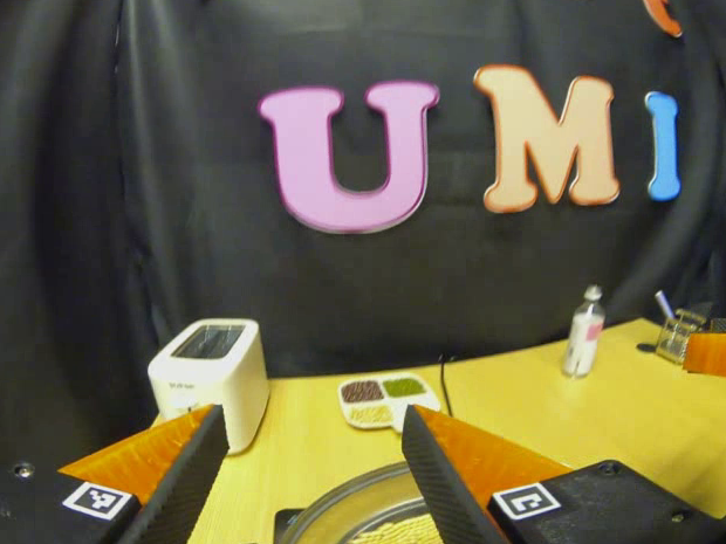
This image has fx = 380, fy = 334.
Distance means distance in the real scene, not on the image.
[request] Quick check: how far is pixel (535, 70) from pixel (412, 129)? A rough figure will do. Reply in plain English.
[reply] From pixel (535, 70) to pixel (412, 129) it is 300 mm.
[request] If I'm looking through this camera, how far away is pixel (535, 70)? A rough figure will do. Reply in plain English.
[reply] Measured from the camera, pixel (535, 70) is 575 mm away.
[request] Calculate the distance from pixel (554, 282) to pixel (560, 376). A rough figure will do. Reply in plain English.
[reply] The real-world distance between pixel (554, 282) and pixel (560, 376) is approximately 221 mm.
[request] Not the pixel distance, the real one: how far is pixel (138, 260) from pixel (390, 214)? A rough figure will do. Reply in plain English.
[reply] Measured point to point, pixel (138, 260) and pixel (390, 214) are 498 mm apart.
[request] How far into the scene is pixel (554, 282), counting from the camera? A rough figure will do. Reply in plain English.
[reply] From the lens, pixel (554, 282) is about 713 mm away.
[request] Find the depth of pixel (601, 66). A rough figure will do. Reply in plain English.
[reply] Pixel (601, 66) sits 559 mm from the camera.
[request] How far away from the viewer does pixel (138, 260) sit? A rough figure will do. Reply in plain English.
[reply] The camera's distance to pixel (138, 260) comes out to 639 mm.
